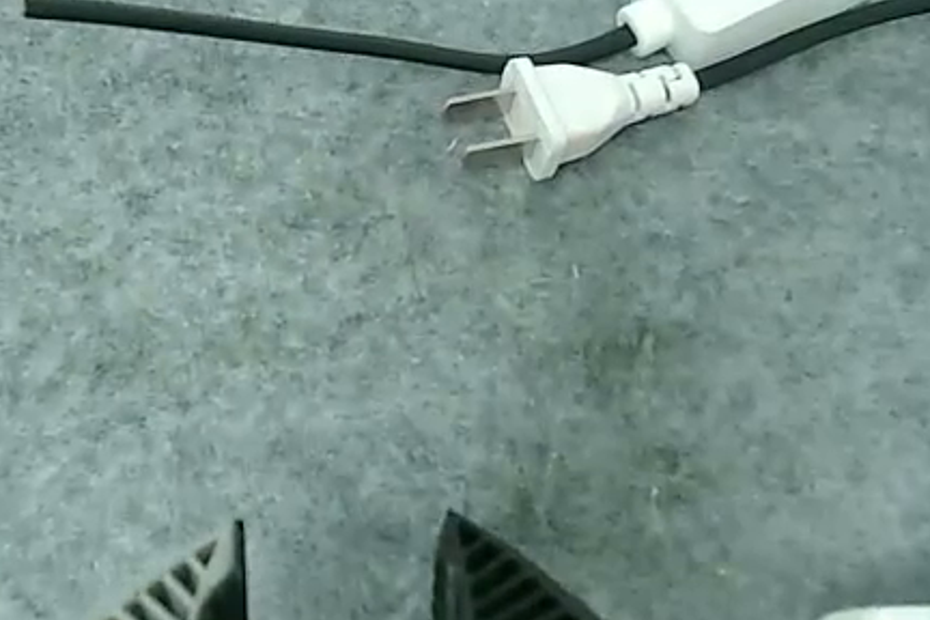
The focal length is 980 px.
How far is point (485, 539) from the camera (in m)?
0.123
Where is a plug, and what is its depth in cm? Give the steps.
Pixel: (562, 110)
Edge pixels: (549, 64), (593, 150)
Span in pixels = √((593 - 549)² + (150 - 64)²) = 97 px
True span ≈ 1.6 cm
Depth = focal length · true span / span in pixels = 980 · 1.6 / 97 = 16.2 cm
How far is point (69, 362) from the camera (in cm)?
16.1
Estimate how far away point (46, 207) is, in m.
0.170
